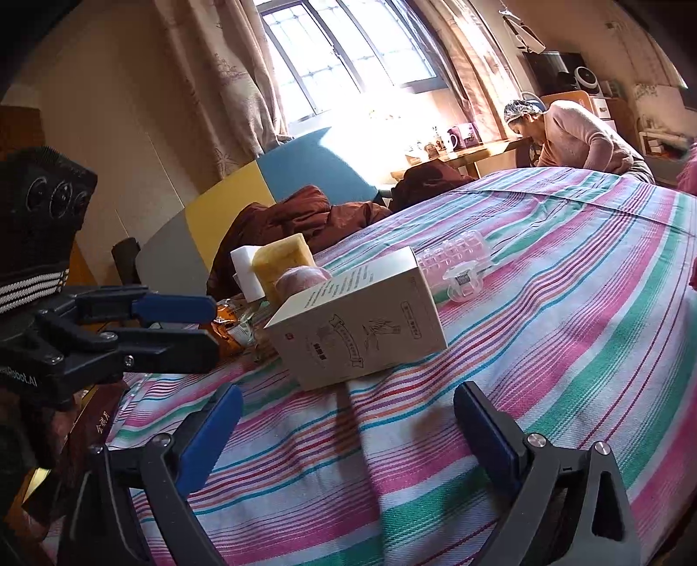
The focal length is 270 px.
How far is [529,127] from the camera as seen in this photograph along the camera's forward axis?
0.770 metres

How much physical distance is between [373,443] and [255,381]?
0.460 ft

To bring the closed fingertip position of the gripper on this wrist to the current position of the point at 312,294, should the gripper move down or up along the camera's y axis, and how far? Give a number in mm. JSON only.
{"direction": "up", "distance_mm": 43}

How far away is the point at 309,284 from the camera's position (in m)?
0.216

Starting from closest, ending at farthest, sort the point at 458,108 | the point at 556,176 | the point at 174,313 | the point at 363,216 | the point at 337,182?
1. the point at 174,313
2. the point at 556,176
3. the point at 363,216
4. the point at 337,182
5. the point at 458,108

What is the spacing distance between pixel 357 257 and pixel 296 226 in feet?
0.448

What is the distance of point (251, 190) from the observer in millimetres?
940

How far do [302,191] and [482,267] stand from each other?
0.386m

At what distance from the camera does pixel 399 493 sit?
0.078 metres

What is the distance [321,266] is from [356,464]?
330 mm

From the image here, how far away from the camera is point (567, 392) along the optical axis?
0.274ft

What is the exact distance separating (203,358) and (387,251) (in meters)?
0.281

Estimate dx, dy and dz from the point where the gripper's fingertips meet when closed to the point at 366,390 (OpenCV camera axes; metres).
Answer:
(0.010, 0.011, 0.016)

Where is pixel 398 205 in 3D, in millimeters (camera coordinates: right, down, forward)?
(112, -219, 550)

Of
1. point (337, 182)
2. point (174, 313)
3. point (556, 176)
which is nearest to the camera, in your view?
point (174, 313)

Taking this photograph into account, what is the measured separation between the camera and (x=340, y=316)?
14.3cm

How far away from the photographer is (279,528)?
0.290ft

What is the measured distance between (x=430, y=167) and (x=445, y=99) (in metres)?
1.119

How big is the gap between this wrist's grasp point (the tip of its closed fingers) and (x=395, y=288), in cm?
5.1

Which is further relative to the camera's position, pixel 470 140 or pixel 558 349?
pixel 470 140

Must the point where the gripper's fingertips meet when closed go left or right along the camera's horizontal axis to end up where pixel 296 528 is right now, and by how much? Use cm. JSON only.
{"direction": "left", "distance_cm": 2.4}

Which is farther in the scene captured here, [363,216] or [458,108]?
[458,108]

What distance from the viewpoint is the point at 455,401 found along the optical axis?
108 mm

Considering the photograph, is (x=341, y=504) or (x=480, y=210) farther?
(x=480, y=210)

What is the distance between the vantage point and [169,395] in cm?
26.2

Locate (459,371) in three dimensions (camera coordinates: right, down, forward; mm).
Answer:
(58, 34, 129)

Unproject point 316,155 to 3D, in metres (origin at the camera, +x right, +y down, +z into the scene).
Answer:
(-0.125, -0.597, 0.940)
